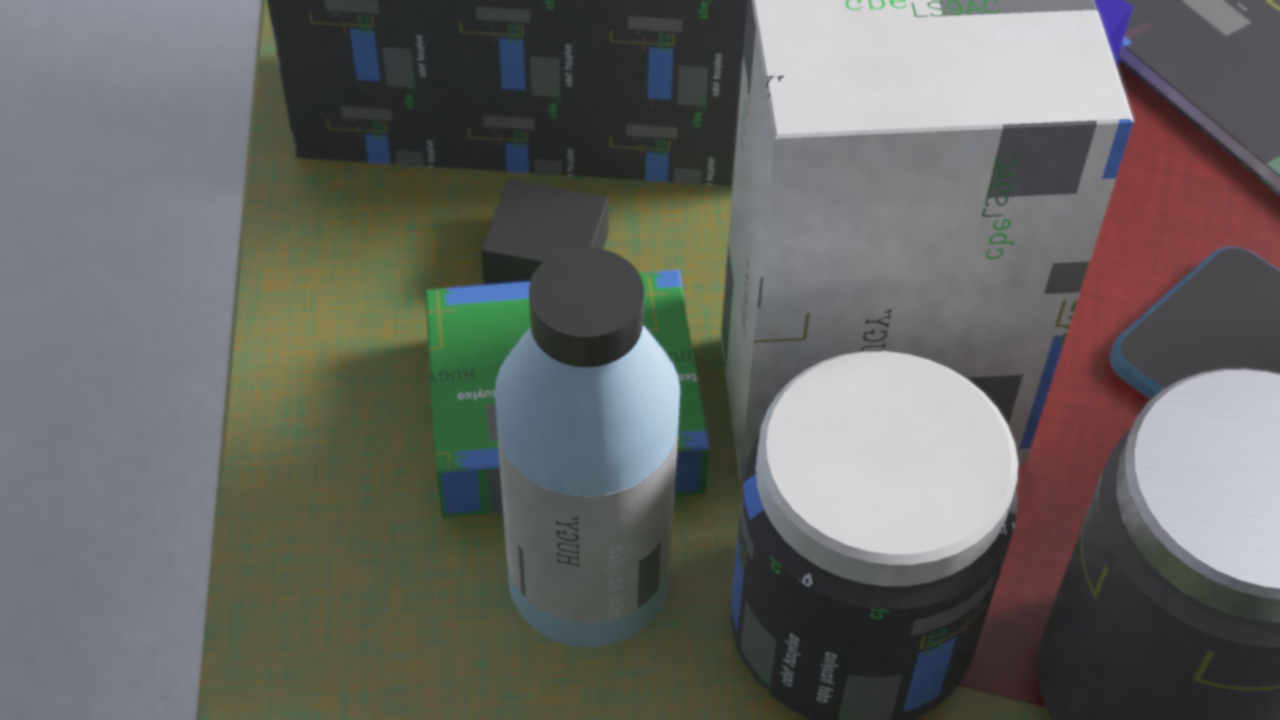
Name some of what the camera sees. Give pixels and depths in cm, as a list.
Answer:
- jar (871, 537): 50.1 cm
- box (916, 192): 52.1 cm

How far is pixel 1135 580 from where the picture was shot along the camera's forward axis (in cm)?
49.4

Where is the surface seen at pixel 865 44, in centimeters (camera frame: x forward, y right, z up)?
(52.1, 6.2, 8.6)

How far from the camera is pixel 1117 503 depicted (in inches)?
19.85

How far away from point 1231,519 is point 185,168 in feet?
4.093

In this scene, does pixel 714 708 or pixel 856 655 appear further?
pixel 714 708

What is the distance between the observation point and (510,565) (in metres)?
0.583

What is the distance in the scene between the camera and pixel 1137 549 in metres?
0.495

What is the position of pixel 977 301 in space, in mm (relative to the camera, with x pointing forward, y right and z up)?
(562, 100, 17)

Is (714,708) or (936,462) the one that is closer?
(936,462)

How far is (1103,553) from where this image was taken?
19.94 inches

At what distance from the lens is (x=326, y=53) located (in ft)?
2.194

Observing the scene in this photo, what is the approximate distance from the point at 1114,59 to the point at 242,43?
1108mm

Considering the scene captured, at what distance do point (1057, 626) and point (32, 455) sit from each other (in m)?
1.035

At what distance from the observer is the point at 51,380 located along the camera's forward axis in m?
1.458

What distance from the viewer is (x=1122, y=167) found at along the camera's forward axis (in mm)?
717

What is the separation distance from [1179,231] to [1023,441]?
0.128 m
